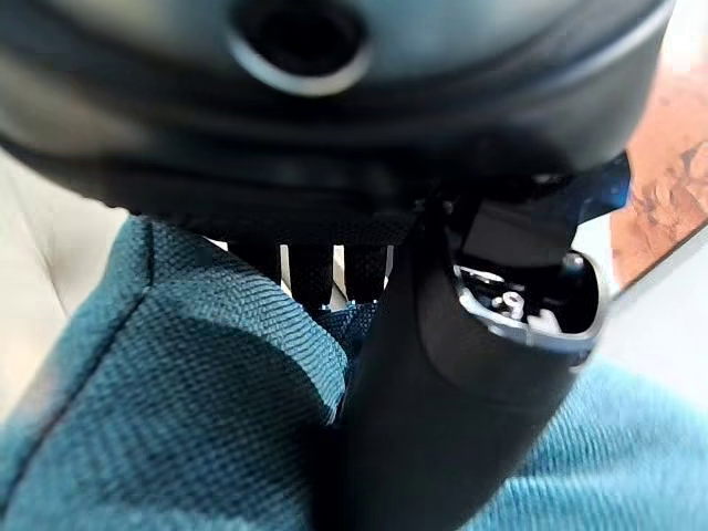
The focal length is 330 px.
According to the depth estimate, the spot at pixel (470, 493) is seven centimetres from the camera.
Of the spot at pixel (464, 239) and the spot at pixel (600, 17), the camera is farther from the spot at pixel (464, 239).
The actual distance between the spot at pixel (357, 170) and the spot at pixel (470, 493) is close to seven centimetres.
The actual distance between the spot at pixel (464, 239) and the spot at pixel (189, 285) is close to six centimetres.
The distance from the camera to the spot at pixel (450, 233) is six centimetres.
